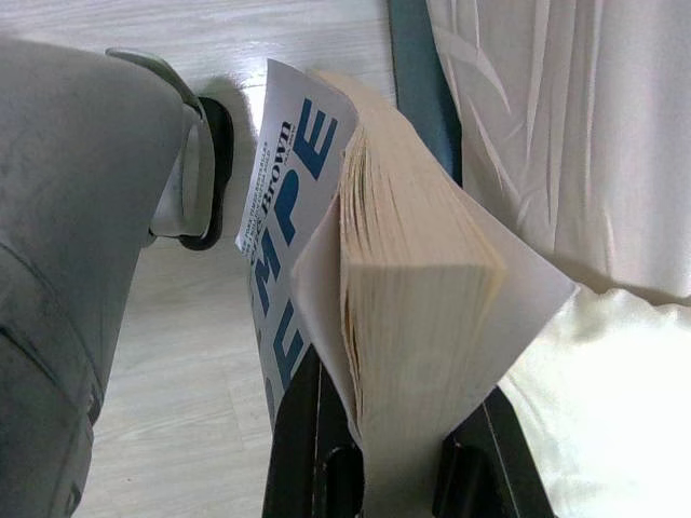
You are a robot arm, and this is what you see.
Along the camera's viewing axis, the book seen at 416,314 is 6.0 centimetres out.
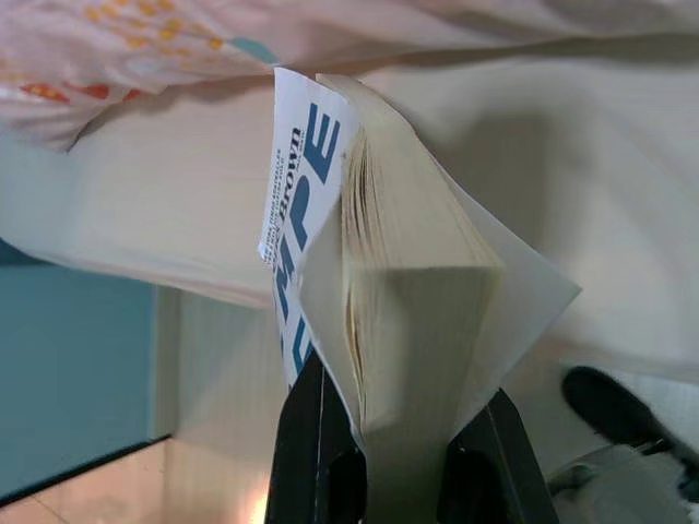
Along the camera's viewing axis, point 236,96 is 30.4 centimetres out.
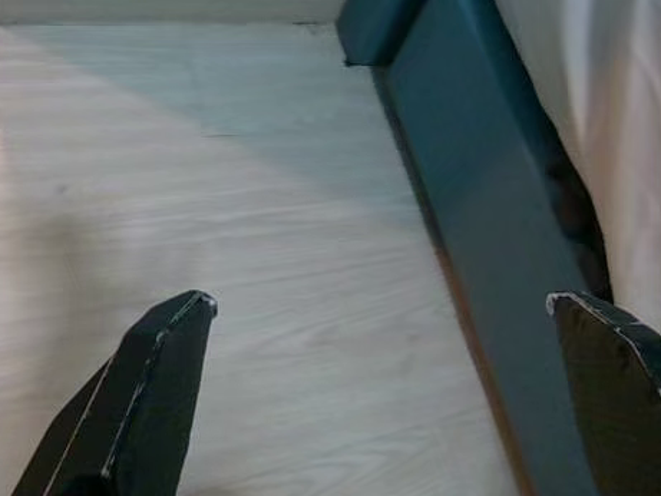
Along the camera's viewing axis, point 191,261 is 65.9 centimetres out.
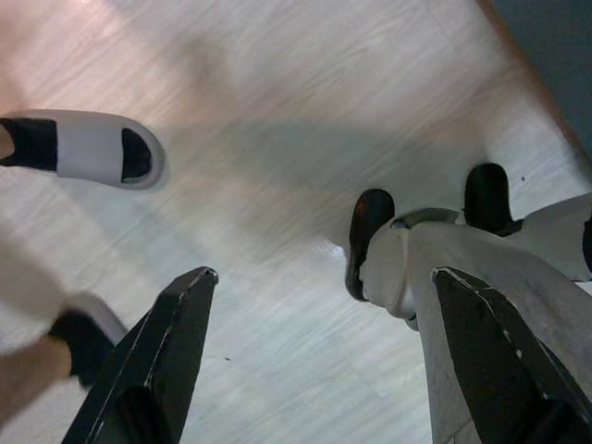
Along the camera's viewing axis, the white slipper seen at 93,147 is 50.6 centimetres out.
